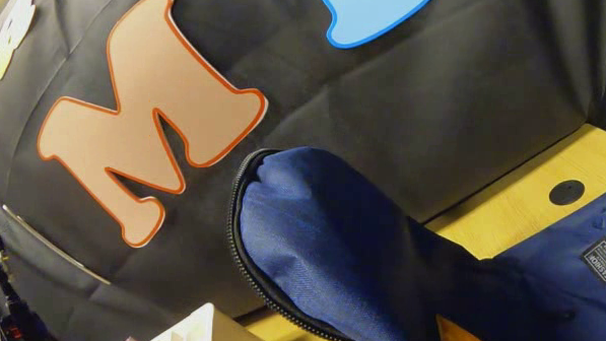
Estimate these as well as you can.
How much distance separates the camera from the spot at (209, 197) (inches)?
I'd say 18.3 inches.

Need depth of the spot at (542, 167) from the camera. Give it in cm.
I'd say 38.6 centimeters.

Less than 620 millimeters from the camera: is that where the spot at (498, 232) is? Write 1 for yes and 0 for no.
1

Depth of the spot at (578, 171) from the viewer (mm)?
Depth: 327 millimeters.

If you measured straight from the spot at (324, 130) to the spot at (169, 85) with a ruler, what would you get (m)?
They're about 0.232 meters apart.

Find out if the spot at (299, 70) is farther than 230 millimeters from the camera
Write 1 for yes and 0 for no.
1

